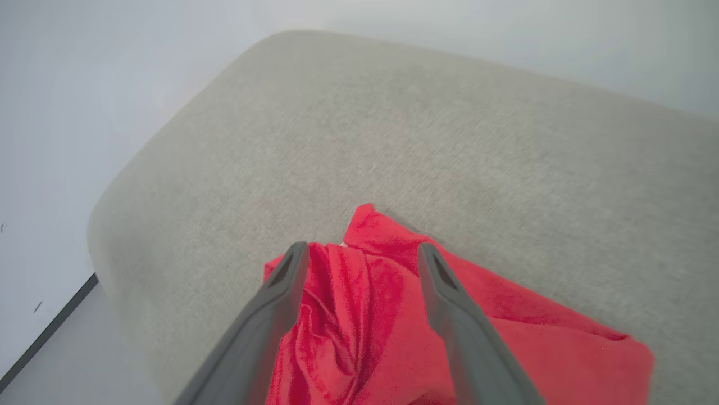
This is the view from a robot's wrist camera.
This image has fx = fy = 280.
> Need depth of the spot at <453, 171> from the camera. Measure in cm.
23.6 cm
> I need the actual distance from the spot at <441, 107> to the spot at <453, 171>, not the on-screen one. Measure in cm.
8.2 cm
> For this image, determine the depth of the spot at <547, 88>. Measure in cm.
26.1 cm
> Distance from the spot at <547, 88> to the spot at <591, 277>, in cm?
18.4 cm
